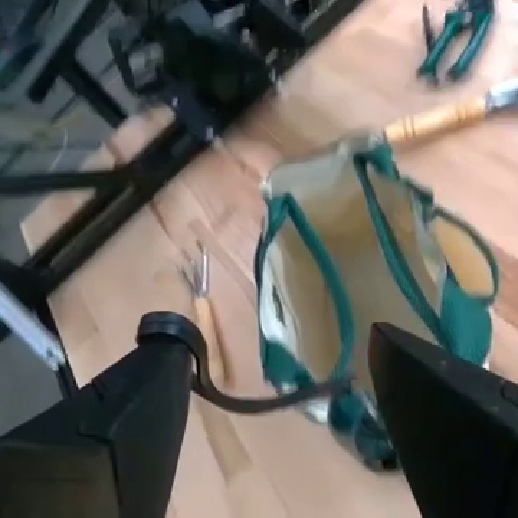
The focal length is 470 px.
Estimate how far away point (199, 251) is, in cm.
53.5
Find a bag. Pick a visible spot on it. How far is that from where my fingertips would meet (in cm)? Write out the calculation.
Where the fingertips would meet: pixel (291, 340), depth ≈ 10.9 cm
Bag: pixel (400, 266), depth ≈ 26.5 cm
Ahead = object depth - fingertip depth = 26.5 - 10.9 = 15.6 cm
Right of the fingertips ≈ 7.7 cm
Down from the fingertips ≈ -1.5 cm
Distance = √(ahead² + right² + down²) = √(15.6² + 7.7² + (-1.5)²) = 17.5 cm
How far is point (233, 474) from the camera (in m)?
0.40
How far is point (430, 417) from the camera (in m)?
0.08
